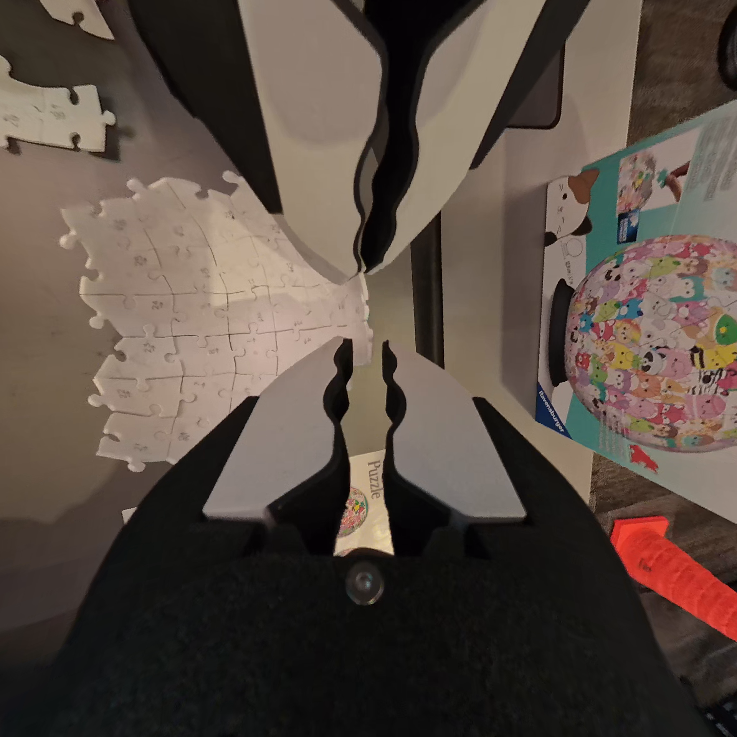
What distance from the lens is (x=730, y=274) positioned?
0.463ft

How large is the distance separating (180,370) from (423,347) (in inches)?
6.21

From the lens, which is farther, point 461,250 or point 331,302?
point 461,250

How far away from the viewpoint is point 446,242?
220mm

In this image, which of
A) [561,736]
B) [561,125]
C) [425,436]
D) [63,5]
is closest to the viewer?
[561,736]

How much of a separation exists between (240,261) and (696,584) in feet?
6.032

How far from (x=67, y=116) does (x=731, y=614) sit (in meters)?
1.933

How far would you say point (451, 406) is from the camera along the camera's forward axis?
91mm

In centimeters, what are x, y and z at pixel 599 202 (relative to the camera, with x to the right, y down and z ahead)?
(14.4, -10.4, 19.3)

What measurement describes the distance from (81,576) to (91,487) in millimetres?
66

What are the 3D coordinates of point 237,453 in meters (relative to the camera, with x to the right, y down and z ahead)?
(-0.032, 0.021, 0.075)

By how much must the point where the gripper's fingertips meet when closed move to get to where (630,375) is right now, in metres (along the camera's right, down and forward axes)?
(0.162, 0.014, 0.047)

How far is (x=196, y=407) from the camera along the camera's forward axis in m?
0.166

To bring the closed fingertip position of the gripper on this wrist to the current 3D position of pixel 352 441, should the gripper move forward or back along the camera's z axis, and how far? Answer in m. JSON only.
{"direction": "forward", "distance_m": 0.092}

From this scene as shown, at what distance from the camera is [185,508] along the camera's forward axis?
63 mm

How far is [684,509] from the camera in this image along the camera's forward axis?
57.69 inches

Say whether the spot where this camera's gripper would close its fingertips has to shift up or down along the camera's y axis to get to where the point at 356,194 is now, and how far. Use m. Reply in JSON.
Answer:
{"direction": "up", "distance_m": 0.039}

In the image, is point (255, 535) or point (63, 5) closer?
point (255, 535)

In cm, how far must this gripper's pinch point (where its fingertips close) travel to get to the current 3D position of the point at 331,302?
3.6

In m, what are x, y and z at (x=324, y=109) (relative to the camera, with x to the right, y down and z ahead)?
(-0.009, -0.054, 0.065)

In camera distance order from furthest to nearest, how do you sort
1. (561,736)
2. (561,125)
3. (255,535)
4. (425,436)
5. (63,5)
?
(561,125) → (63,5) → (425,436) → (255,535) → (561,736)

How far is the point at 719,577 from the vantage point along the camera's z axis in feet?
5.483

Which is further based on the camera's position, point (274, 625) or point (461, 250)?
point (461, 250)

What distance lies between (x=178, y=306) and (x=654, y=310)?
260 millimetres

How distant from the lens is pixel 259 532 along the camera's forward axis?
2.40 inches

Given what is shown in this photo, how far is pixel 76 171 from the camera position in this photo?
0.526 ft

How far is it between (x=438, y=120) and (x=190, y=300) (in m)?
0.144
